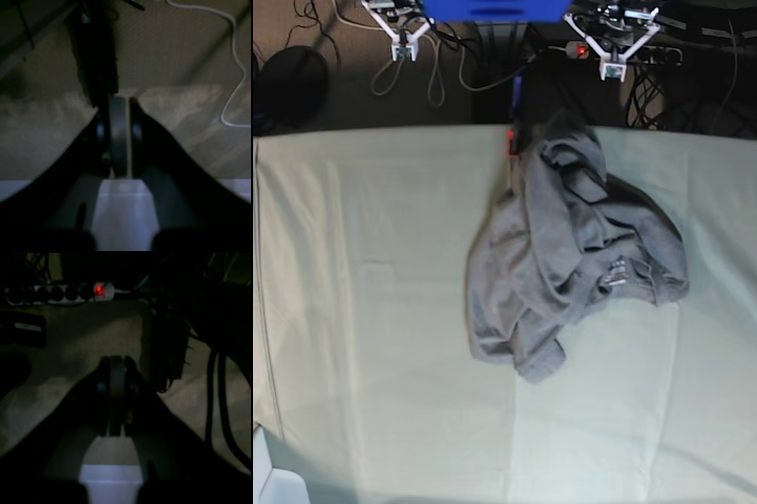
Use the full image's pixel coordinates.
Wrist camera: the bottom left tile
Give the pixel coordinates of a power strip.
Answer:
(60, 293)

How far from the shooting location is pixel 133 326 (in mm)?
611

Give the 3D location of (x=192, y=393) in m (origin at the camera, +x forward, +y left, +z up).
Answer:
(0.772, -0.263, -0.059)

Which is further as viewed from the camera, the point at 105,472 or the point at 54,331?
the point at 105,472

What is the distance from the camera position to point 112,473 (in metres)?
0.867

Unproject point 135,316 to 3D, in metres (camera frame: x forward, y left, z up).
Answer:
(0.598, -0.030, 0.192)

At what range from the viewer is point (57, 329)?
617mm

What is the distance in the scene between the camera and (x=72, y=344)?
64.0cm

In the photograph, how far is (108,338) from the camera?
2.063ft

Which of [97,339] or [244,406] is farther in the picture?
[244,406]

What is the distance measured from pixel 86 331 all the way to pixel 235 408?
675 mm

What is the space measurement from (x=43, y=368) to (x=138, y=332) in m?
0.368

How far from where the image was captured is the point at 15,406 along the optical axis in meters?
0.771

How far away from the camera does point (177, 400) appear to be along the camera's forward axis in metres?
0.789

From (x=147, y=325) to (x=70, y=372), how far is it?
12.64 inches

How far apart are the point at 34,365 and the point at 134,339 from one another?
0.377 meters

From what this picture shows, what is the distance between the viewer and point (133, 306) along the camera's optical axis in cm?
58.4

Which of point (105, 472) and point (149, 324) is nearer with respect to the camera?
point (149, 324)
